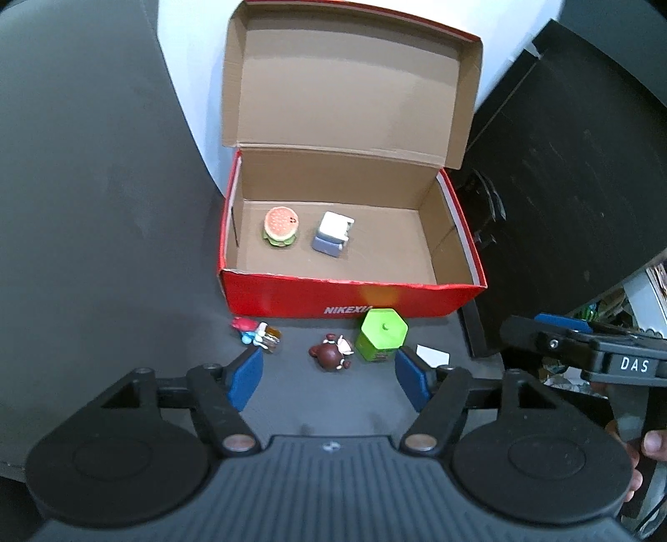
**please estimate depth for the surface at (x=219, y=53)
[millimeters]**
It's roughly 359 mm from the lens.

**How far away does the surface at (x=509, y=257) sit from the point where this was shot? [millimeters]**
415 mm from the camera.

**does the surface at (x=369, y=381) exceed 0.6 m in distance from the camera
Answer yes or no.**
no

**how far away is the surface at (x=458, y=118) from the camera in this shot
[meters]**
About 0.401 m from the camera.

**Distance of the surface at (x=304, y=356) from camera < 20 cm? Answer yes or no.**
no

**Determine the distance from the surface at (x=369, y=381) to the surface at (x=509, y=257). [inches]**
Somewhere around 10.7 in.

